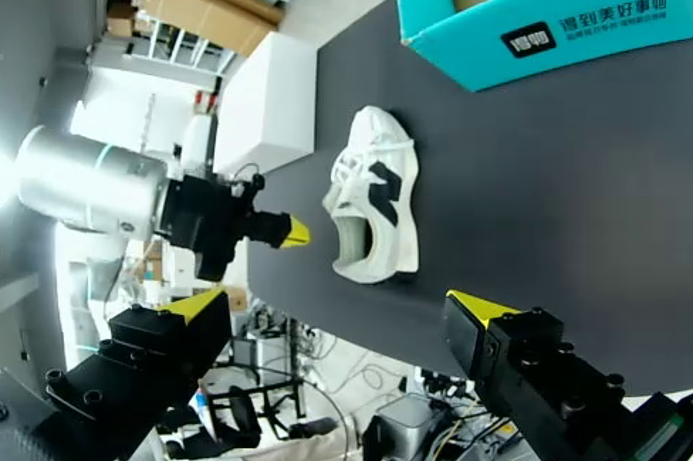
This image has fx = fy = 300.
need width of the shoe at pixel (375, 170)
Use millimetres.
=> Around 127 millimetres, I'd say.
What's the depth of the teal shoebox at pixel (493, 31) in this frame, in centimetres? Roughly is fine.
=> Roughly 25 centimetres.
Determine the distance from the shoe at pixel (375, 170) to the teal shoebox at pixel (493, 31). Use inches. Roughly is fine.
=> It's about 10 inches.
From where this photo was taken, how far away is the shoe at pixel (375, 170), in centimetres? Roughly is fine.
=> The depth is 43 centimetres.
